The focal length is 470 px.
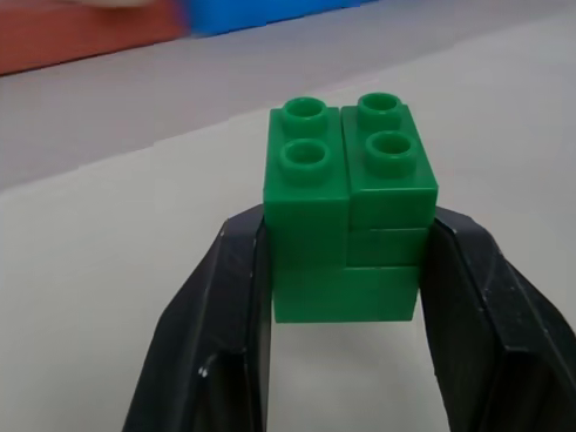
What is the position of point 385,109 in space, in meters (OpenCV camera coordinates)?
(0.021, -0.023, 0.097)

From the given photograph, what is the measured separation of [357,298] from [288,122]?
0.039m

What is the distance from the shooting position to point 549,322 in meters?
0.065

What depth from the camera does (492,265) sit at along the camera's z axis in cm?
7.1

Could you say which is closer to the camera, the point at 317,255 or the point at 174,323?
the point at 174,323

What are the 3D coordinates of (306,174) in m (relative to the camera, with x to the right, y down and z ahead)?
(0.003, -0.007, 0.083)

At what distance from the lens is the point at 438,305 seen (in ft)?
0.268

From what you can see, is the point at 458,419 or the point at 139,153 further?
the point at 139,153

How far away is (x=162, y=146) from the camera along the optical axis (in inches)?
9.92

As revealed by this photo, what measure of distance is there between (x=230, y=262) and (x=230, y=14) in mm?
398

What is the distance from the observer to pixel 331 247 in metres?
0.089

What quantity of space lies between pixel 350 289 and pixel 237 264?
0.104 ft

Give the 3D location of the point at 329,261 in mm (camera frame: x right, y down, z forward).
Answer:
(8, 9, 91)

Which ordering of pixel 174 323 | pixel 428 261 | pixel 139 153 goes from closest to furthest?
pixel 174 323 → pixel 428 261 → pixel 139 153

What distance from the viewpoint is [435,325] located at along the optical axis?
83mm

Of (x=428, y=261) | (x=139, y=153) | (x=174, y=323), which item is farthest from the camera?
(x=139, y=153)

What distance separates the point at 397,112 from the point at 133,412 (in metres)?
0.069

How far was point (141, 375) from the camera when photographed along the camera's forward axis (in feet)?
0.207

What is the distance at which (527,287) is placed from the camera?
0.068 meters

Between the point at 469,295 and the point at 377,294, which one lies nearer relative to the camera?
the point at 469,295

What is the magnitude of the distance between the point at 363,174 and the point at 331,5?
1.482ft

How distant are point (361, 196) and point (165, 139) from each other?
0.651ft

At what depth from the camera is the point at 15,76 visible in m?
0.364
